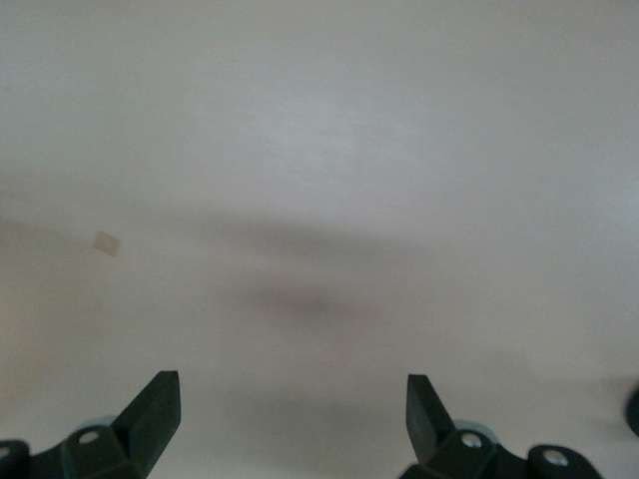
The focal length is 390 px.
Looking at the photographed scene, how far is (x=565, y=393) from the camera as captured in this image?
0.500 m

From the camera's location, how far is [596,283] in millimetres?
477

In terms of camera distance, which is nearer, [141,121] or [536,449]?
[536,449]

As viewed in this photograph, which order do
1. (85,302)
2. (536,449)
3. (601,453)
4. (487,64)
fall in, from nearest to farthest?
(536,449)
(487,64)
(85,302)
(601,453)

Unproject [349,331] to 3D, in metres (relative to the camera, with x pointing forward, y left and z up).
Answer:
(0.481, -0.035, -0.113)

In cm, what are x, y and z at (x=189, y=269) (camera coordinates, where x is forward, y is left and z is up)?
(46.4, 16.0, -3.5)

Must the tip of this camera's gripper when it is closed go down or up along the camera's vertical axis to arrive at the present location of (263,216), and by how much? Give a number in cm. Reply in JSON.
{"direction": "up", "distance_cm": 8.9}

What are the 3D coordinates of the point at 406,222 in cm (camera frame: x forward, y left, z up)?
(46.0, -10.1, 2.3)

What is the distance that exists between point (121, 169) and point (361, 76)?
11.63 inches

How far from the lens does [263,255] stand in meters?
0.463

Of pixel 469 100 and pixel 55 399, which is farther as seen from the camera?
pixel 55 399

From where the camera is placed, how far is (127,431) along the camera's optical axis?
0.112 m

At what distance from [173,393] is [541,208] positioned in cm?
46.0

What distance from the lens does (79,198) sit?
1.471 ft

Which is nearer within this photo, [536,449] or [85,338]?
[536,449]

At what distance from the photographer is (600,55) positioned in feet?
1.424

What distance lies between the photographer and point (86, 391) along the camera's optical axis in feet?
1.598

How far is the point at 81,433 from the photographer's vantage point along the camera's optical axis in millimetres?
106

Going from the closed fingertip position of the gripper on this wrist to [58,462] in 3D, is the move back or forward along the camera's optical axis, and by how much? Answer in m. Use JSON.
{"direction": "back", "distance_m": 0.065}

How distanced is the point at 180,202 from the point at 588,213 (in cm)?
48.8

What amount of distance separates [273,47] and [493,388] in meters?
0.497

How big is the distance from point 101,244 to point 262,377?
0.254m

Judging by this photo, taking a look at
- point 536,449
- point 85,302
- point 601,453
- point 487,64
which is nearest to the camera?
point 536,449

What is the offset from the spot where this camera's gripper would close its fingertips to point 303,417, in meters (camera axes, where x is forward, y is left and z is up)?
(0.334, 0.014, -0.169)

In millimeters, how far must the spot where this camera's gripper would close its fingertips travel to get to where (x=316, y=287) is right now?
307

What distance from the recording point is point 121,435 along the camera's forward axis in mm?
113

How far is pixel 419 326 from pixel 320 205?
195 millimetres
